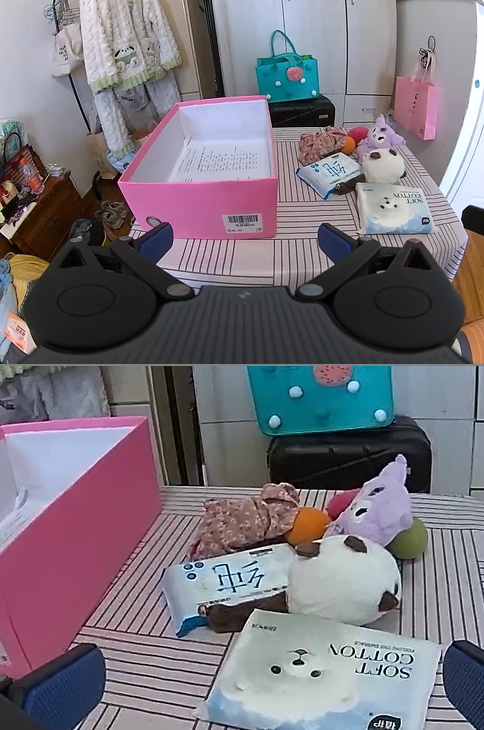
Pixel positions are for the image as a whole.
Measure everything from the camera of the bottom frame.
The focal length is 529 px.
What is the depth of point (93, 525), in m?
0.433
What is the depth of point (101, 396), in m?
1.432
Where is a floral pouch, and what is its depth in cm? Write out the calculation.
Location: (244, 520)
Endpoints: (236, 499), (249, 547)
Apparent size = √((249 - 236)² + (547 - 499)²) = 50 px
True size ≈ 4.6 cm
Distance = focal length · true size / apparent size = 529 · 4.6 / 50 = 48.7 cm
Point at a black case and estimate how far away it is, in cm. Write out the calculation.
Location: (350, 460)
Endpoints: (267, 449), (431, 454)
Apparent size = √((431 - 267)² + (454 - 449)²) = 164 px
True size ≈ 35.8 cm
Distance = focal length · true size / apparent size = 529 · 35.8 / 164 = 115.5 cm
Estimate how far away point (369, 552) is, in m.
0.370
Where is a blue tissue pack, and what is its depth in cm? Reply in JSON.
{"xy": [230, 584], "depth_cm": 43.7}
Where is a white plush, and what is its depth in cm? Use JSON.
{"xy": [343, 580], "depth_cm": 36.4}
